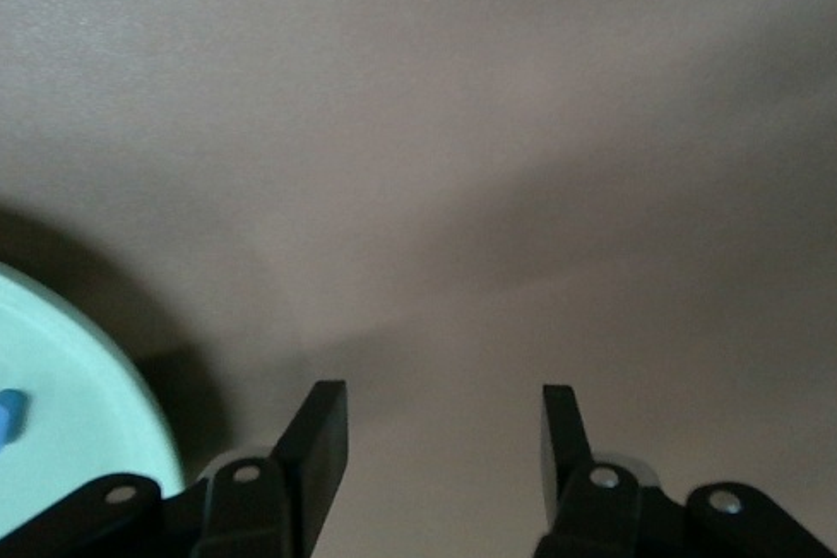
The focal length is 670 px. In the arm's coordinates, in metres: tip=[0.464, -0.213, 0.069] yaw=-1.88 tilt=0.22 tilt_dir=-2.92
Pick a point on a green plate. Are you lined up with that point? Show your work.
Green plate: pixel (5, 334)
Going straight down, the gripper lands at: (431, 302)
Error right in the image ≈ -0.141 m
Error up in the image ≈ 0.001 m
Image right, in the arm's axes = (cos(yaw), sin(yaw)) = (cos(-1.88), sin(-1.88)) = (-0.304, -0.953)
Image up, in the arm's axes = (-sin(yaw), cos(yaw)) = (0.953, -0.304)
Move = error right * image right + error up * image up = -0.141 * (-0.304, -0.953) + 0.001 * (0.953, -0.304) = (0.044, 0.134) m
Target = tip + move = (0.464, -0.213) + (0.044, 0.134) = (0.508, -0.079) m
Length of the move = sqrt(0.044^2 + 0.134^2) = 0.141 m
Lined up (within 0.02 m)? 0.141 >= 0.02, so no
